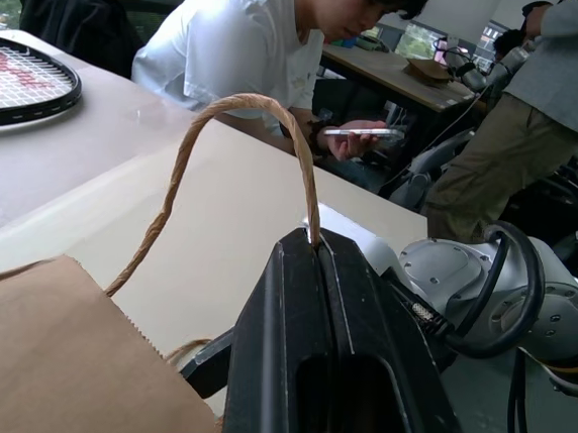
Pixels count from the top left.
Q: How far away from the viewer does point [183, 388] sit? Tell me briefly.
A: Depth: 0.143 metres.
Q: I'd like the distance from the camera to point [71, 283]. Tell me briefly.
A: The depth is 0.160 metres.
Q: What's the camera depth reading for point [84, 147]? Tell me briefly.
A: Close to 0.461 metres.
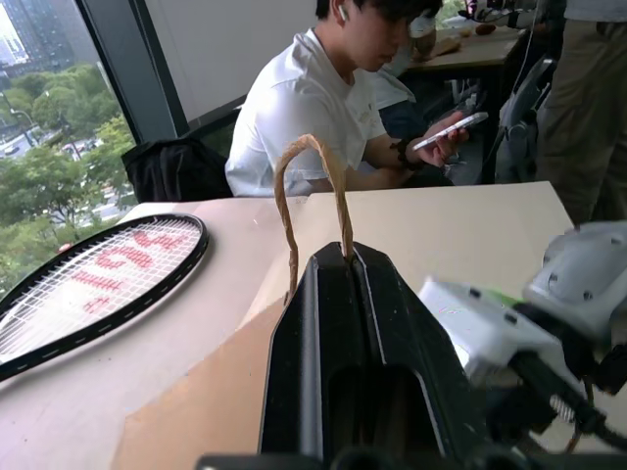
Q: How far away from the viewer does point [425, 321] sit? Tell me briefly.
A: Depth: 0.070 metres.
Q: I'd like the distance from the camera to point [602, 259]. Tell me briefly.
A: The depth is 0.214 metres.
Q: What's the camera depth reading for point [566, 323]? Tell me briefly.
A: Close to 0.208 metres.
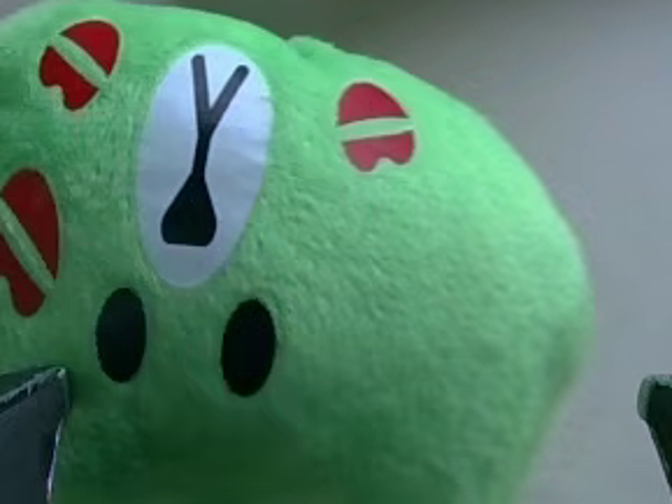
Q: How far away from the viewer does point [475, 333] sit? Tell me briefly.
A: Depth: 0.112 metres.
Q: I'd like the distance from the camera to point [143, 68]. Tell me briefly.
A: The depth is 0.123 metres.
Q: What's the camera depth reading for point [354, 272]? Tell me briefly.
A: Close to 0.111 metres.
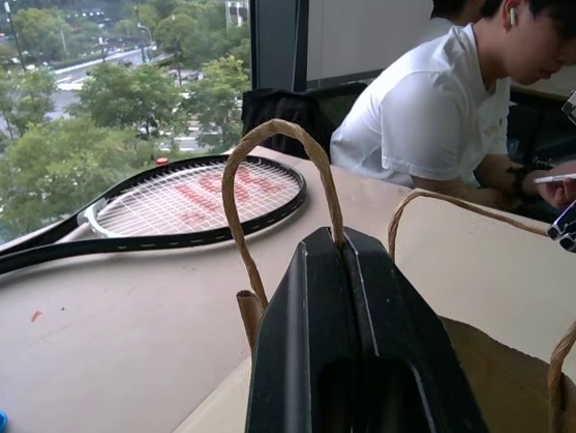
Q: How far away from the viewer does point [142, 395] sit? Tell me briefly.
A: Depth: 0.334 metres.
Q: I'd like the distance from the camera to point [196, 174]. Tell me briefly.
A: The depth is 0.646 metres.
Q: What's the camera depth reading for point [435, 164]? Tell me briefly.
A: Close to 0.803 metres.
